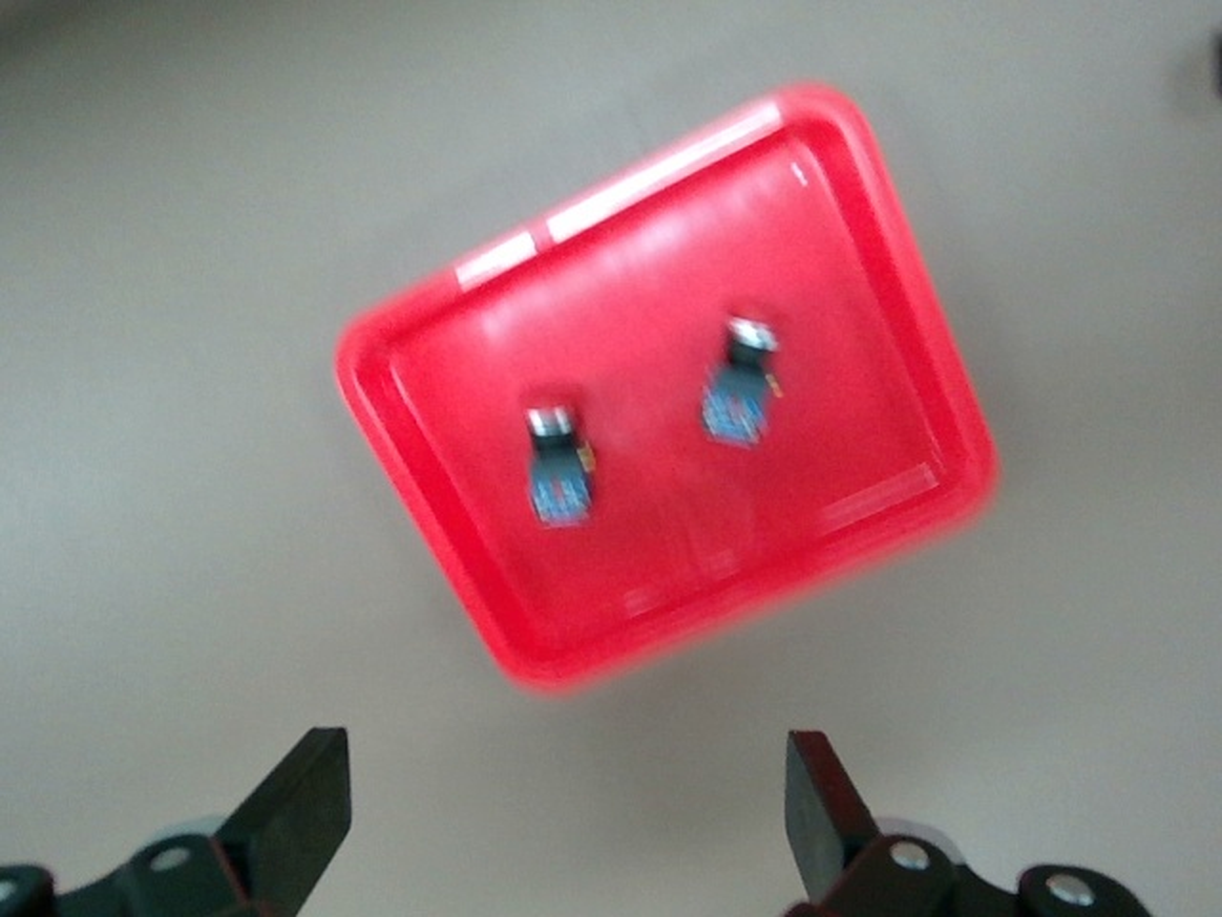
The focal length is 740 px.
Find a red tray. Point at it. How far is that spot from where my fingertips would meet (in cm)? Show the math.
Where the fingertips would meet: pixel (570, 746), depth ≈ 16.4 cm
Red tray: pixel (766, 218), depth ≈ 42.7 cm
Ahead = object depth − fingertip depth = 42.7 − 16.4 = 26.3 cm
Right of the fingertips ≈ 9.7 cm
Down from the fingertips ≈ -20.6 cm
Total distance = √(ahead² + right² + down²) = √(26.3² + 9.7² + (-20.6)²) = 34.8 cm
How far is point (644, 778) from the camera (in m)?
0.523
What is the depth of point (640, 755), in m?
0.519
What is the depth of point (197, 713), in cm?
52.9
